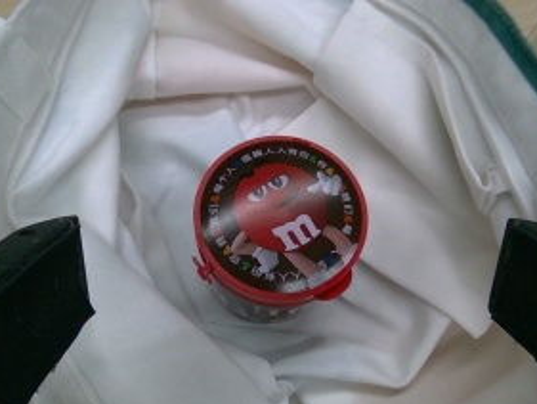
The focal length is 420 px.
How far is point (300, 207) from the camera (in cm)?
15.1
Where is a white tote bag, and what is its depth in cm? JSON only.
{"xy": [127, 87], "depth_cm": 20.4}
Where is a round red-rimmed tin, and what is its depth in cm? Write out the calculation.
Position in the image: (281, 205)
Endpoints: (195, 228), (365, 228)
Size in the image = 365 - 195 = 170 px
Physical size ≈ 6.1 cm
Depth = focal length × physical size / size in the image = 420 × 6.1 / 170 = 15.1 cm
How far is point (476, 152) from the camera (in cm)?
18.9
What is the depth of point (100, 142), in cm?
19.0
